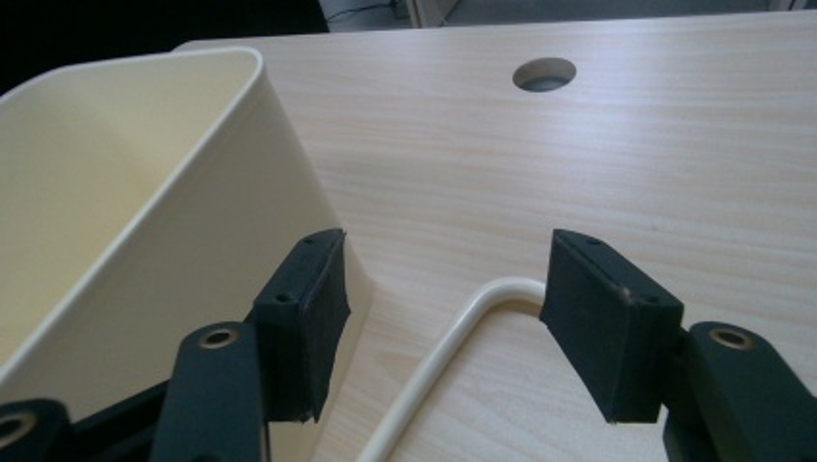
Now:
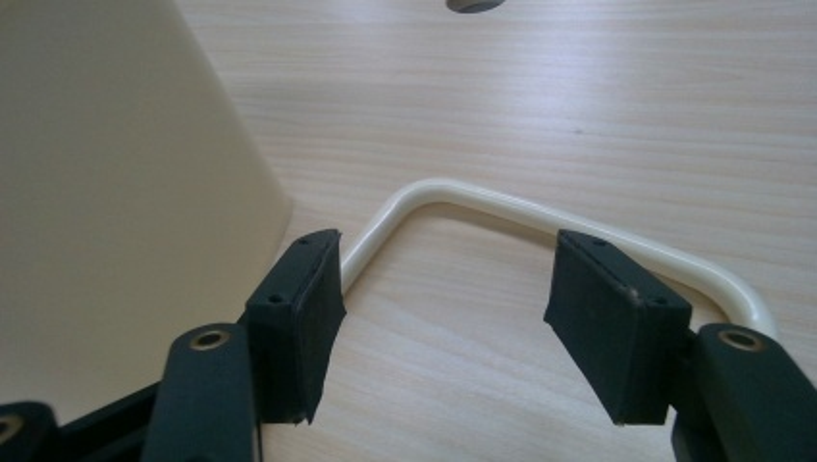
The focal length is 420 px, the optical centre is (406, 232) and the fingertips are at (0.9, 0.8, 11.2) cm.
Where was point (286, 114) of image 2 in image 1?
[362, 190]
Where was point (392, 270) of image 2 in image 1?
[473, 365]
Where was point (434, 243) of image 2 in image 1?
[515, 341]
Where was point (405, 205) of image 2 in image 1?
[489, 299]
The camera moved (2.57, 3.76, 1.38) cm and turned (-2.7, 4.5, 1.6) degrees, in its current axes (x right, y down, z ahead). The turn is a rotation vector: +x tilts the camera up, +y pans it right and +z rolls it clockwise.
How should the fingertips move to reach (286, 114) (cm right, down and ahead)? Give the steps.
In image 1: (362, 190)
Lens distortion: small
Without the rotation = (362, 190) rotated by (2.7, -4.5, -1.6) degrees = (326, 171)
Disparity in y = 171 - 114 = 57 px
Pixels from centre = 171 - 232 = -61 px
Depth = (focal length * move down - pixels from centre * move ahead) / disparity = (420 * 3.76 - (-61) * 1.38) / 57 = (1579.2 - (-84.18)) / 57 = 1663.38 / 57 = 29.2 cm
Right of the camera = (x - centre x) * depth / focal length = (286 - 406) * 29.2 / 420 = -8.3 cm
Down from the camera = (y - centre y) * depth / focal length = (114 - 232) * 29.2 / 420 = -8.2 cm
From the fingertips = (right, down, depth) - fingertips = (-8.3, -8.2, 29.2) - (0.9, 0.8, 11.2) = (-9.2, -9.0, 18.0) cm
Between the fingers? no
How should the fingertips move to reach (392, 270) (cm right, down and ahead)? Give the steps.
In image 1: (473, 365)
Lens distortion: small
Without the rotation = (473, 365) rotated by (2.7, -4.5, -1.6) degrees = (442, 341)
Disparity in y = 341 - 270 = 71 px
Pixels from centre = 341 - 232 = 109 px
Depth = (focal length * move down - pixels from centre * move ahead) / disparity = (420 * 3.76 - 109 * 1.38) / 71 = (1579.2 - 150.42) / 71 = 1428.78 / 71 = 20.1 cm
Right of the camera = (x - centre x) * depth / focal length = (392 - 406) * 20.1 / 420 = -0.7 cm
Down from the camera = (y - centre y) * depth / focal length = (270 - 232) * 20.1 / 420 = 1.8 cm
From the fingertips = (right, down, depth) - fingertips = (-0.7, 1.8, 20.1) - (0.9, 0.8, 11.2) = (-1.6, 1.0, 8.9) cm
Between the fingers? no
